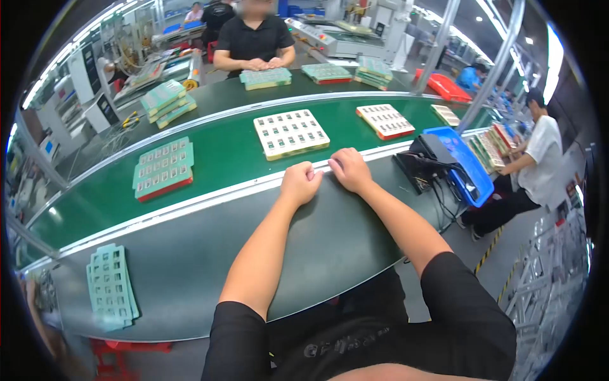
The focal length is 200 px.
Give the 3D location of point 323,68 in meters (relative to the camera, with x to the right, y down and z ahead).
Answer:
(0.112, -0.617, 0.814)

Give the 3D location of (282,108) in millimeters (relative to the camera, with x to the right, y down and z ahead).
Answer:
(-70, -323, 696)

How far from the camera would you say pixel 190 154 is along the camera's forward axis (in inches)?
19.88

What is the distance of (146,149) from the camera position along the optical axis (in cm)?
49.2

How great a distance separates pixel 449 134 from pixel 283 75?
821 mm

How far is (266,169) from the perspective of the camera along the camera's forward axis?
549 millimetres

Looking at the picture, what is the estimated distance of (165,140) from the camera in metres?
0.524

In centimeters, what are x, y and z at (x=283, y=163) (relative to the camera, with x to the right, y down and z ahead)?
(-5.1, -8.6, 57.0)

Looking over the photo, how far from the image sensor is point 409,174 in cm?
55.8

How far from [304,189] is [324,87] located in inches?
23.84

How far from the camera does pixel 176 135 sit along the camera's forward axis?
54.8 cm

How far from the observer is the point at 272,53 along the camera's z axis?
975mm

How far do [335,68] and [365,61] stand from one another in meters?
0.187

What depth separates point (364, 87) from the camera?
0.841 metres

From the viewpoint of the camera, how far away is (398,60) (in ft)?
3.209
